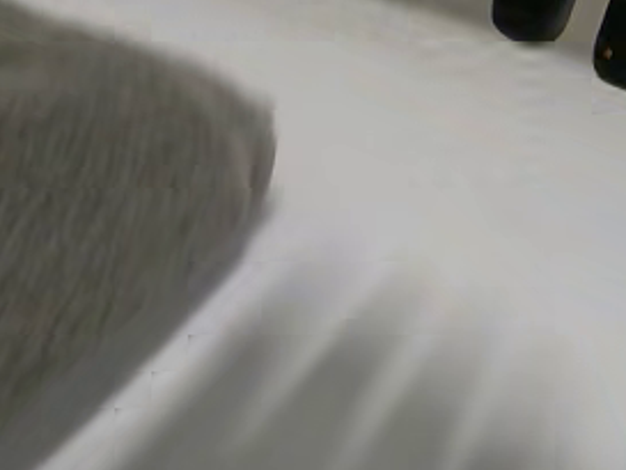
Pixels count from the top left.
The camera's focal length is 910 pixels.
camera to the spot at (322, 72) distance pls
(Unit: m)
0.482 m
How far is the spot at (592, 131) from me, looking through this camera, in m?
0.508 m
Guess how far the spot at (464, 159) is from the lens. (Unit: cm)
41.6 cm
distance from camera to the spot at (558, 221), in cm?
38.0 cm
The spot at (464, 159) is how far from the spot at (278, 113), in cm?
8.6 cm
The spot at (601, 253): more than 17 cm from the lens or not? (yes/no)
yes
